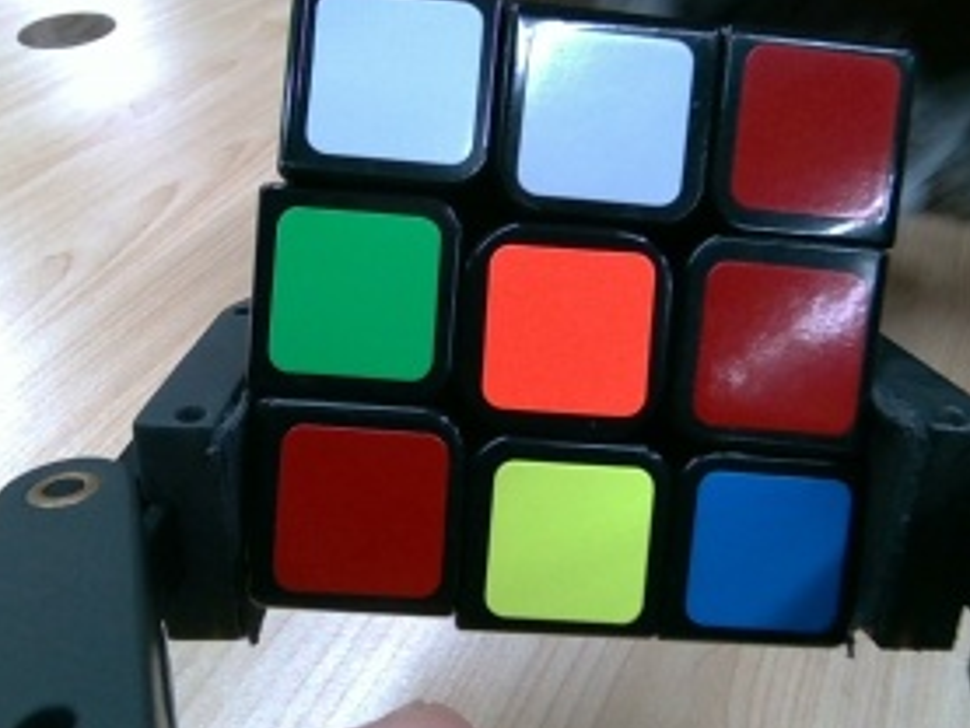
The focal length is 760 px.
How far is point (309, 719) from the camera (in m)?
0.147
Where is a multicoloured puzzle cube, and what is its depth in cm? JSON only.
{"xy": [579, 225], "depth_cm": 7.5}
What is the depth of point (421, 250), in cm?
7.4
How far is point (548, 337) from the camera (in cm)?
7.5
